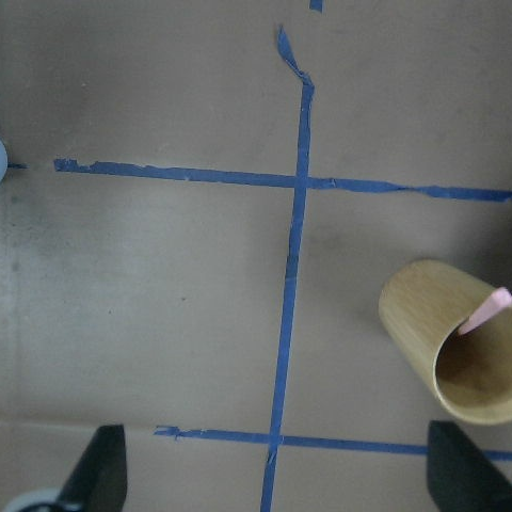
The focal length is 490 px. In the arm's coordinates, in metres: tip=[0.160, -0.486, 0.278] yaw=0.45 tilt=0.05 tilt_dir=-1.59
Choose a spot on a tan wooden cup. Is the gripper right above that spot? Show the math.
Tan wooden cup: pixel (492, 373)
Going straight down, the gripper lands at: (259, 278)
Offset right in the picture ~ 0.169 m
Offset up in the picture ~ -0.058 m
Picture right, in the arm's axes = (cos(yaw), sin(yaw)) = (cos(0.45), sin(0.45)) = (0.900, 0.435)
Picture up, in the arm's axes = (-sin(yaw), cos(yaw)) = (-0.435, 0.900)
Move = offset right * picture right + offset up * picture up = 0.169 * (0.900, 0.435) + (-0.058) * (-0.435, 0.900) = (0.177, 0.021) m
Goal = tip + move = (0.160, -0.486) + (0.177, 0.021) = (0.337, -0.465) m
Distance to move = sqrt(0.177**2 + 0.021**2) = 0.178 m
Lined up (within 0.02 m)? 0.178 >= 0.02, so no
